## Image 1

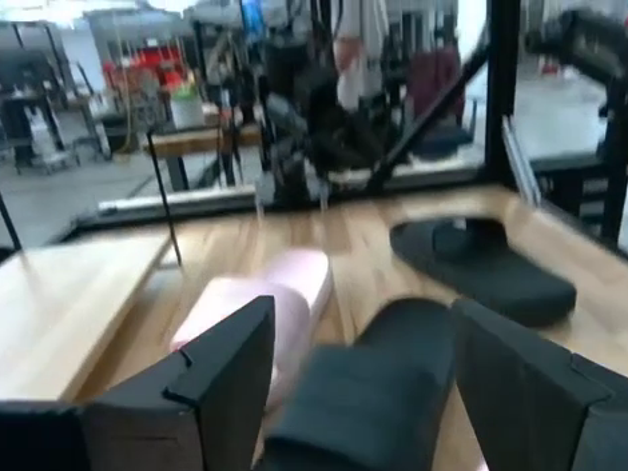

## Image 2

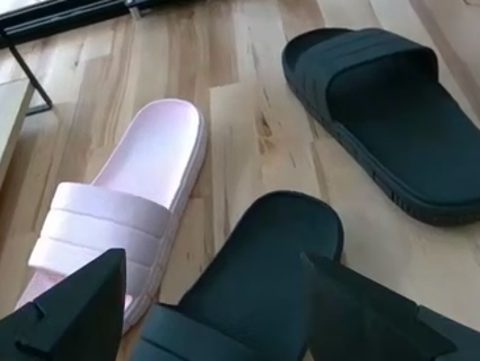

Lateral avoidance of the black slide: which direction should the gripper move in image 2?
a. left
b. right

a.

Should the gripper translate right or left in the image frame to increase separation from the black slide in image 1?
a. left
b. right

a.

